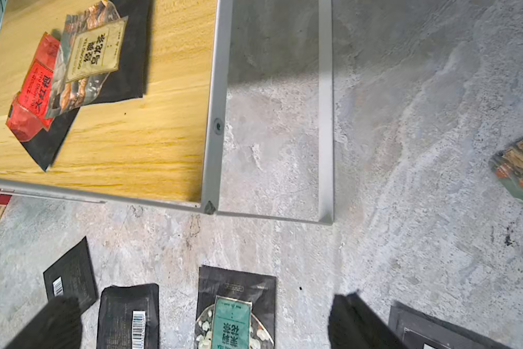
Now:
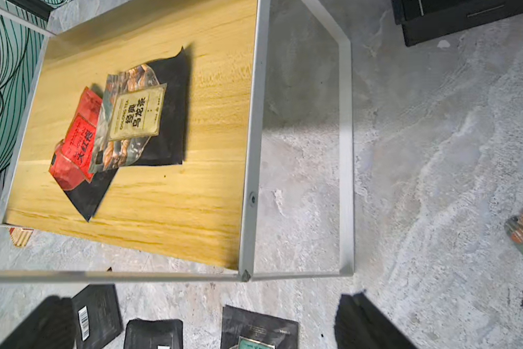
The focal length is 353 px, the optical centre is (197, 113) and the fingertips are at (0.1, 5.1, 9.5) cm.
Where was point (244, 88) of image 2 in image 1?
[209, 8]
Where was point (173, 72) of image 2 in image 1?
[134, 4]
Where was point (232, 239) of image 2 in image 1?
[195, 169]
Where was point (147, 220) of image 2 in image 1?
[107, 162]
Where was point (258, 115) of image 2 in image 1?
[224, 36]
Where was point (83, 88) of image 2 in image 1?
[42, 34]
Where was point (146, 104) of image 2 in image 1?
[106, 39]
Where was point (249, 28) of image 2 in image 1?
out of view
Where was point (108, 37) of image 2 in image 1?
out of view
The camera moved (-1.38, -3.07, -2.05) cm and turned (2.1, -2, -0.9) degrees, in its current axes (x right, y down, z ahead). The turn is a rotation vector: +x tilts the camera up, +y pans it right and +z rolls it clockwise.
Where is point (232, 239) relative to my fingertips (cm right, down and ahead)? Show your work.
Match in image 1: (195, 169)
Lens distortion: small, but non-square pixels can throw off triangulation
Depth by eye ≈ 18.4 cm
Right of the camera ≈ 1.8 cm
Down from the camera ≈ 6.2 cm
Offset = (right, down, depth) - fingertips = (1.8, 6.2, 18.4) - (0.1, 5.1, 9.5) = (1.7, 1.1, 8.9) cm
Between the fingers? no
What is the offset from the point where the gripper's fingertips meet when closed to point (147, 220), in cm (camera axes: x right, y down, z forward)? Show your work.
Match in image 1: (107, 162)
Lens distortion: small, but non-square pixels can throw off triangulation
Depth by eye ≈ 22.5 cm
Right of the camera ≈ -3.1 cm
Down from the camera ≈ 6.4 cm
Offset = (right, down, depth) - fingertips = (-3.1, 6.4, 22.5) - (0.1, 5.1, 9.5) = (-3.2, 1.3, 13.0) cm
Between the fingers? no
